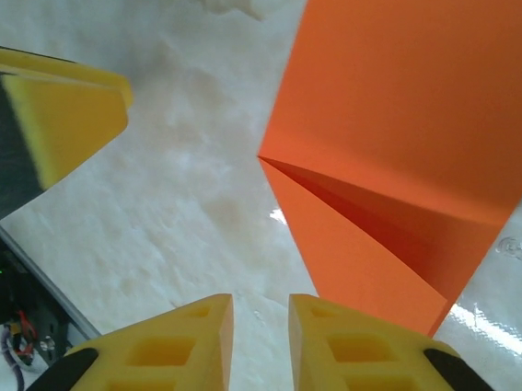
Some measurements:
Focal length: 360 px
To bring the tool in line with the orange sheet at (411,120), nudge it right.
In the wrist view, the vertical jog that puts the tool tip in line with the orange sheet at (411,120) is 3.3 cm up.
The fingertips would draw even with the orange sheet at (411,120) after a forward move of 5.9 cm.
